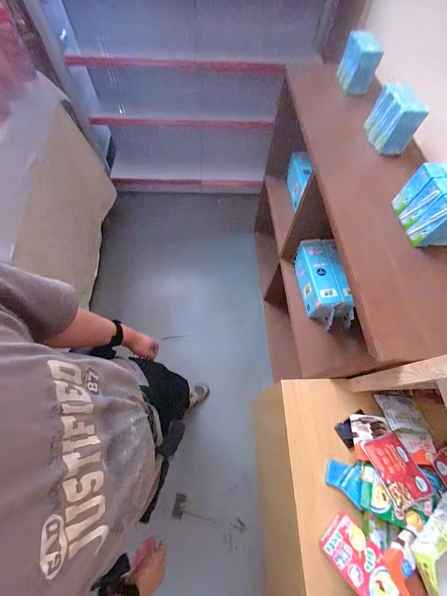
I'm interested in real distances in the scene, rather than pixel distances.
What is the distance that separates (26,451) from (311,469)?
716 mm

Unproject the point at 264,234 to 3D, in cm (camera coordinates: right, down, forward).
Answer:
(25.0, -39.3, 150.8)

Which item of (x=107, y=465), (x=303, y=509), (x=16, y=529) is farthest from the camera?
(x=303, y=509)

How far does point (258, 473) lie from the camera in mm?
1285

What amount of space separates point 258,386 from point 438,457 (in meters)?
0.998

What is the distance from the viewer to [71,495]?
0.235 meters

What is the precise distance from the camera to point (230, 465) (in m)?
1.337

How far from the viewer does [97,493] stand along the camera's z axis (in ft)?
0.867

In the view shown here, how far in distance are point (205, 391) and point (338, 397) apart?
83.7 centimetres

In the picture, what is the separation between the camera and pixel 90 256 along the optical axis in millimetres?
1745

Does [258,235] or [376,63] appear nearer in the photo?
[376,63]

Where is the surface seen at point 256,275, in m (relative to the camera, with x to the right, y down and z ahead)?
(0.226, -0.158, 1.681)

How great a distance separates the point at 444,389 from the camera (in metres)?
0.427

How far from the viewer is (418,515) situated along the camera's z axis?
53.8cm

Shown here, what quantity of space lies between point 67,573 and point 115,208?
191.7 cm

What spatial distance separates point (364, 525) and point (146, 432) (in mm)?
593

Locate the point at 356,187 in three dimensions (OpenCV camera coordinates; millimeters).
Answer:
(415, -345, 764)

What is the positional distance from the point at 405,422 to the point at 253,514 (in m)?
0.951

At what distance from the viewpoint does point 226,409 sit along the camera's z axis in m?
1.514

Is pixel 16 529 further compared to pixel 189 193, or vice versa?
pixel 189 193

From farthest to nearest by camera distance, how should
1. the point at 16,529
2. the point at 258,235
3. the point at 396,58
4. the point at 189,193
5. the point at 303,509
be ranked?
the point at 189,193 → the point at 258,235 → the point at 396,58 → the point at 303,509 → the point at 16,529

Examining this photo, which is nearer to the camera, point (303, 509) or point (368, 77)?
point (303, 509)

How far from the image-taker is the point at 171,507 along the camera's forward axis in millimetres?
1196
